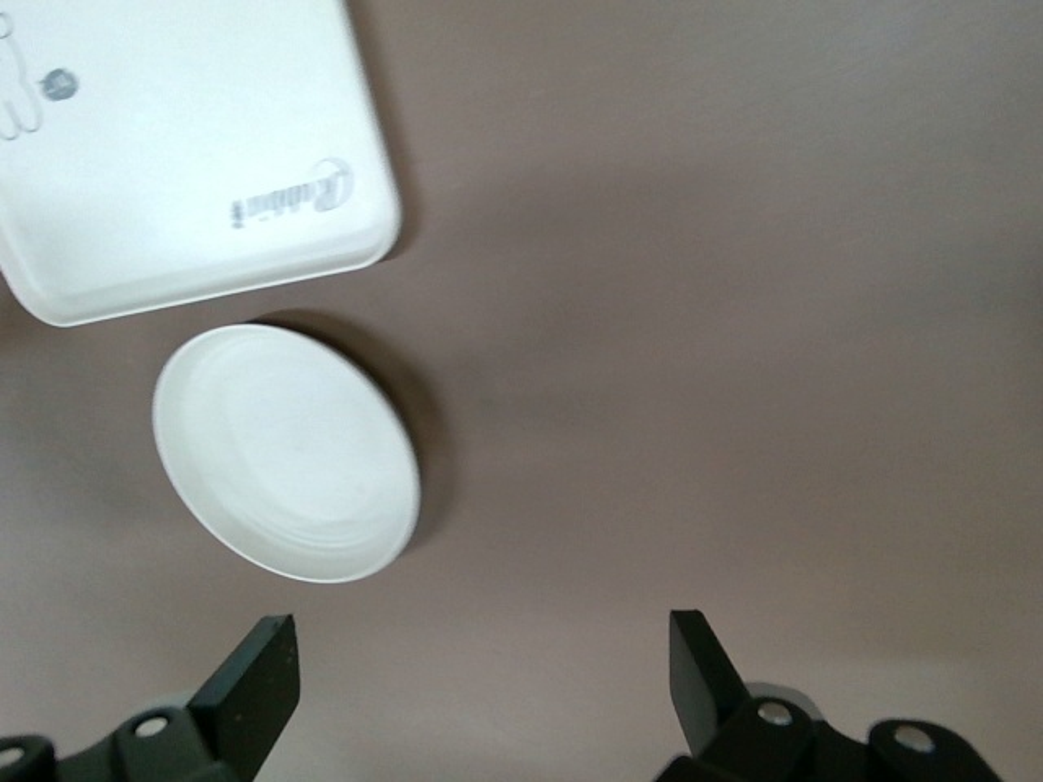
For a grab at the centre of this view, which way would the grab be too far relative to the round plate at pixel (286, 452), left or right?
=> right
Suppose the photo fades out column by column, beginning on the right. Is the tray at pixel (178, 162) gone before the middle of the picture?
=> no
